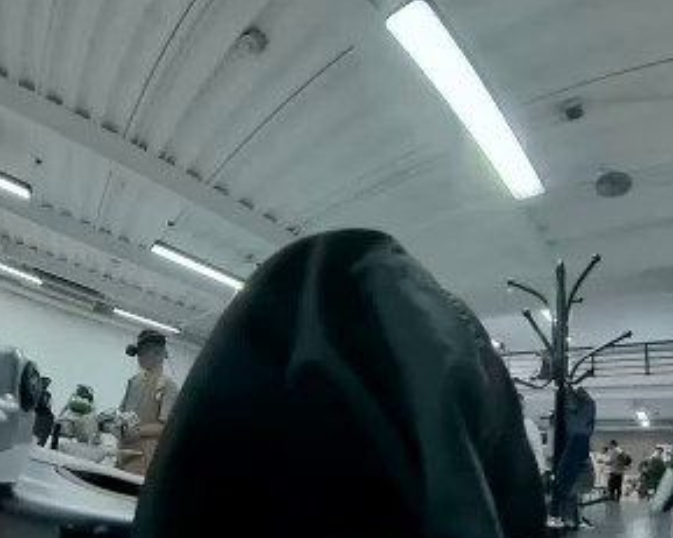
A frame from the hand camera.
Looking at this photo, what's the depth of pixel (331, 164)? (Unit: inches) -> 98in
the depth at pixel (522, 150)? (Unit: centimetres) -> 155cm
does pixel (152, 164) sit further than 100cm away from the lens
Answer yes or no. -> yes
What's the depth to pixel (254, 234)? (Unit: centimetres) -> 319cm
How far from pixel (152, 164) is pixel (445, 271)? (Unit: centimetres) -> 266cm
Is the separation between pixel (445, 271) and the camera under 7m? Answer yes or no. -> yes
